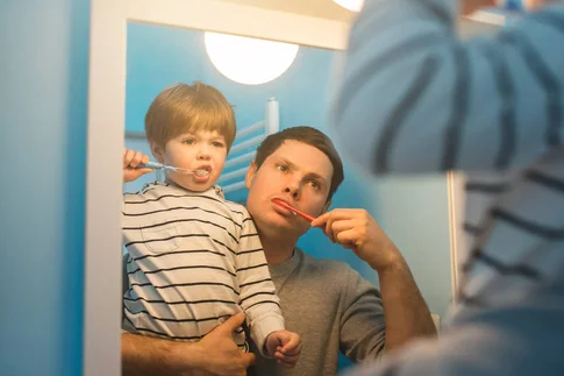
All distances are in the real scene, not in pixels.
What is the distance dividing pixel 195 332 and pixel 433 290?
0.39 m

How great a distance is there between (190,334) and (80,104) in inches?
13.0

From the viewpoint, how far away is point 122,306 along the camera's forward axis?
32.1 inches

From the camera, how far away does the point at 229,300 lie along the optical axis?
2.81ft

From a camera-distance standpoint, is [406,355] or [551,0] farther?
[551,0]

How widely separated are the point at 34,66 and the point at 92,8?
11 cm

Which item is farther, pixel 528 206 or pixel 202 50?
pixel 202 50

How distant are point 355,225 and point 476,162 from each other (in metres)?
0.58

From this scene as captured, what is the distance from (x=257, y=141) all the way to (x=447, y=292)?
39 cm

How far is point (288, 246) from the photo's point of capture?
3.08 feet

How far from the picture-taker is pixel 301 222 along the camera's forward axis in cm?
94

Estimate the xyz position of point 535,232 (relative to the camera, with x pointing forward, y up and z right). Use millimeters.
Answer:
(357, -24, 140)

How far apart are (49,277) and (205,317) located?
20 cm

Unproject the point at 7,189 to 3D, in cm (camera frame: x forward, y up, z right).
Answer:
(81, 0, -34)

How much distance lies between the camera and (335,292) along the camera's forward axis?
0.94 m

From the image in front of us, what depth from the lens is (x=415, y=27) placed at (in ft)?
1.22

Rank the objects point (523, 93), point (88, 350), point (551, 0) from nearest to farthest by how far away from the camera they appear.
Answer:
1. point (523, 93)
2. point (551, 0)
3. point (88, 350)

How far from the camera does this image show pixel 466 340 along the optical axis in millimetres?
353

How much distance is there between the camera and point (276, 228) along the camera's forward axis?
929 millimetres

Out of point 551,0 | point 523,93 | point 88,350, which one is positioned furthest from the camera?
point 88,350

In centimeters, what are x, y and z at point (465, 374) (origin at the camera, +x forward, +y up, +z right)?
(34, -10, 10)

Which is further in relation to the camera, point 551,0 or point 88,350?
point 88,350

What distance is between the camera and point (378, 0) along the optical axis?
15.6 inches
